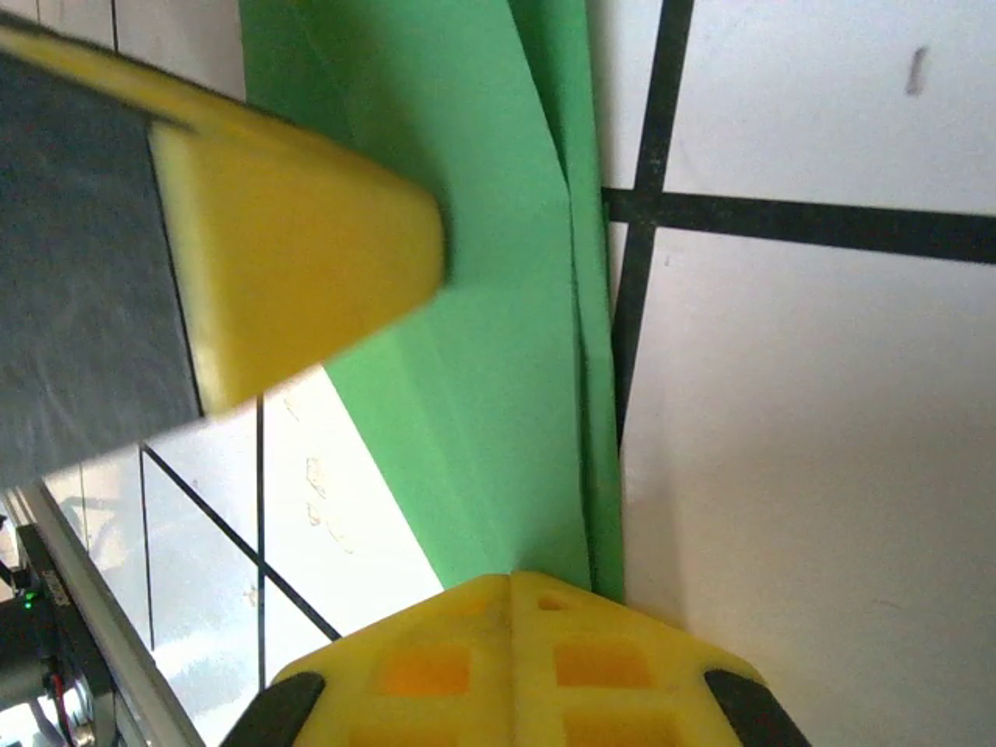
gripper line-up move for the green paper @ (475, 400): Left by 0.6 cm, then up by 2.7 cm
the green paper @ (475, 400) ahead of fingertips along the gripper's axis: 1.6 cm
